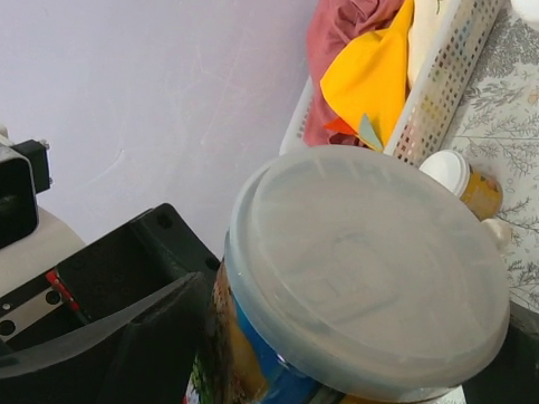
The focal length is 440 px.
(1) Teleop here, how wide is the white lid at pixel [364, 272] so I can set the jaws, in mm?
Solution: The white lid at pixel [364, 272] is roughly 59 mm across.
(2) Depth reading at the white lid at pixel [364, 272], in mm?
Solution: The white lid at pixel [364, 272] is at a depth of 86 mm.
